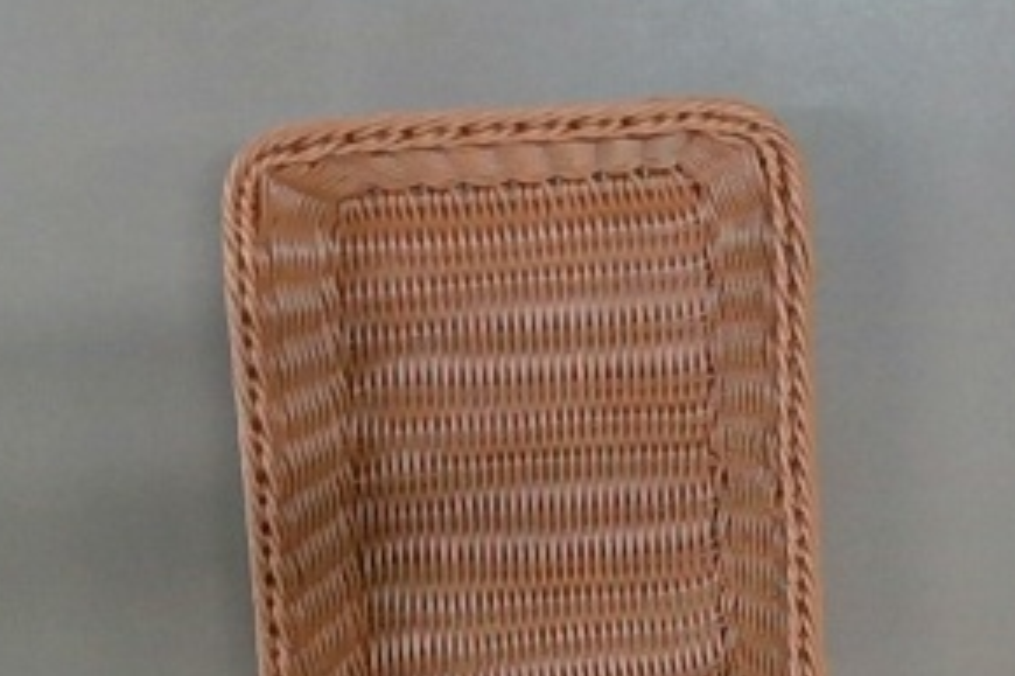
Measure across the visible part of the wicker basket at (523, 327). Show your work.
Physical size ≈ 24.0 cm
Opposite edges: (254, 510), (813, 481)
Size in the image = √((813 - 254)² + (510 - 481)²) = 560 px
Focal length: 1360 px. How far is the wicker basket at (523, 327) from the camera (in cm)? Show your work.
Depth = focal length · physical size / size in the image = 1360 · 24.0 / 560 = 58.3 cm
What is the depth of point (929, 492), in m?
0.641
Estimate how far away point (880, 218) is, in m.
0.627
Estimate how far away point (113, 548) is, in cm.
64.0
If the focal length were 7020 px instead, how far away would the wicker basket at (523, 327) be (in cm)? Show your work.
Depth = focal length · physical size / size in the image = 7020 · 24.0 / 560 = 300.9 cm
